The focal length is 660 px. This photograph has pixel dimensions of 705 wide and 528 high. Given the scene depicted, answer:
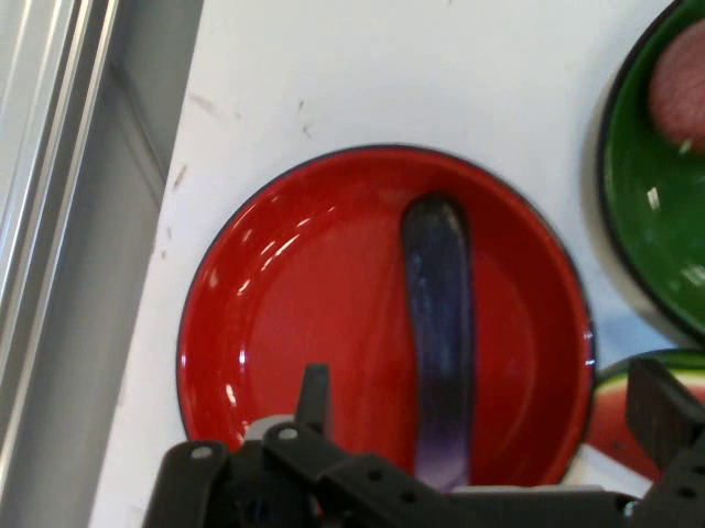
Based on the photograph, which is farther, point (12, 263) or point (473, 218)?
point (12, 263)

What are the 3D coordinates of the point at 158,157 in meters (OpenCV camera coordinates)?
(-0.235, -0.127, 0.806)

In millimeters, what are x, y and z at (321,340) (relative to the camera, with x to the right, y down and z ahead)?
(-20, 49, 421)

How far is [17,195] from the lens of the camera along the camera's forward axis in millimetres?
565

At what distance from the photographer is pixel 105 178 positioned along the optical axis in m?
0.733

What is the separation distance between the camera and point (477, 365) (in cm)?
38.9

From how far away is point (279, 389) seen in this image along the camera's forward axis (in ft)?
1.395

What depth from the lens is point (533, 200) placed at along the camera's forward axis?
396mm

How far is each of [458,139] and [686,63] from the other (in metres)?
0.132

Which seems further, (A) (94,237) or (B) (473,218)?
(A) (94,237)

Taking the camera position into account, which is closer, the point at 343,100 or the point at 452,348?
the point at 452,348

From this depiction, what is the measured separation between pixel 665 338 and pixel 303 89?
0.896 ft

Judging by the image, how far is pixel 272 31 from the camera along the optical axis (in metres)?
0.469

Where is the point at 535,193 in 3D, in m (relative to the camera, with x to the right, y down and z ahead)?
(0.108, -0.042, 0.396)

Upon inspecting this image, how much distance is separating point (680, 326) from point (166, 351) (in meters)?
0.316

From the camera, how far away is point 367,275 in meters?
0.418

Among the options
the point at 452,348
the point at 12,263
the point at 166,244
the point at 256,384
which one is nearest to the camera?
the point at 452,348

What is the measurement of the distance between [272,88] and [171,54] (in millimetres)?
332

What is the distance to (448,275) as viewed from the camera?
0.364 m

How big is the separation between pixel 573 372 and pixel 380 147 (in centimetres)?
16.6

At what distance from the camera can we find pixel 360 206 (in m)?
0.420

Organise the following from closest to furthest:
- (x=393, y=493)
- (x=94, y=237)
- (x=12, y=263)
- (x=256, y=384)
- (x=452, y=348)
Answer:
1. (x=393, y=493)
2. (x=452, y=348)
3. (x=256, y=384)
4. (x=12, y=263)
5. (x=94, y=237)

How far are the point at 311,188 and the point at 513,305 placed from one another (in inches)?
5.57
